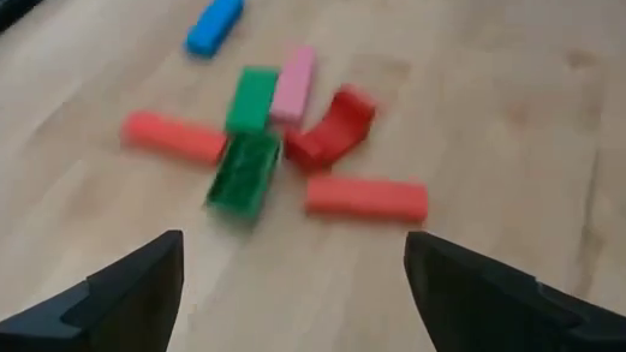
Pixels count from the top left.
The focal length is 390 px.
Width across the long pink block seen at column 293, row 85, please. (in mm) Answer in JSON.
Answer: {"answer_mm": 25}
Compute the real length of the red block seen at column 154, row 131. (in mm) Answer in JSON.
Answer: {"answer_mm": 78}
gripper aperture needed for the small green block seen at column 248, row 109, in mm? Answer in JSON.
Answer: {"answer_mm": 27}
